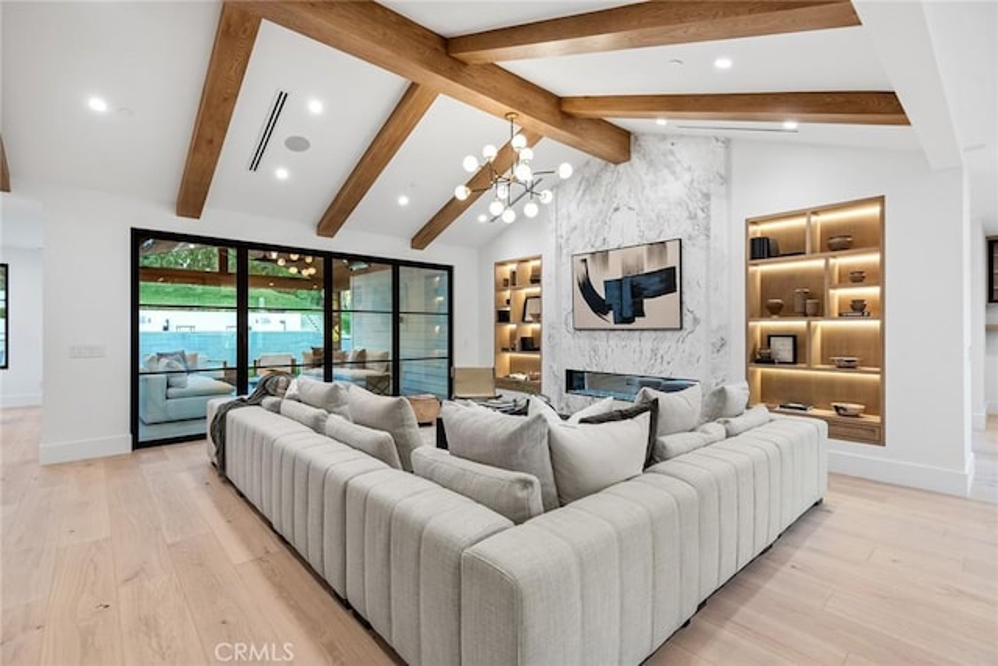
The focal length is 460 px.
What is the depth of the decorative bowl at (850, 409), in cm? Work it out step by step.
Endpoints: (832, 408), (864, 410)
Actual size ≈ 30.0 cm
Size in the image = sqrt((864 - 832)^2 + (410 - 408)^2) = 32 px
Distance = focal length * actual size / size in the image = 460 * 30.0 / 32 = 431.2 cm
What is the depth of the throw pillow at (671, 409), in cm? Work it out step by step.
Endpoints: (636, 401), (703, 401)
Actual size ≈ 37.1 cm
Size in the image = 703 - 636 = 67 px
Distance = focal length * actual size / size in the image = 460 * 37.1 / 67 = 254.7 cm
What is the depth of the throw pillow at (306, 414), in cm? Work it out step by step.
Endpoints: (279, 408), (325, 423)
Actual size ≈ 32.7 cm
Size in the image = sqrt((325 - 279)^2 + (423 - 408)^2) = 48 px
Distance = focal length * actual size / size in the image = 460 * 32.7 / 48 = 313.4 cm
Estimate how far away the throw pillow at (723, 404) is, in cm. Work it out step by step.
Endpoints: (703, 401), (748, 401)
Actual size ≈ 30.7 cm
Size in the image = 748 - 703 = 45 px
Distance = focal length * actual size / size in the image = 460 * 30.7 / 45 = 313.8 cm
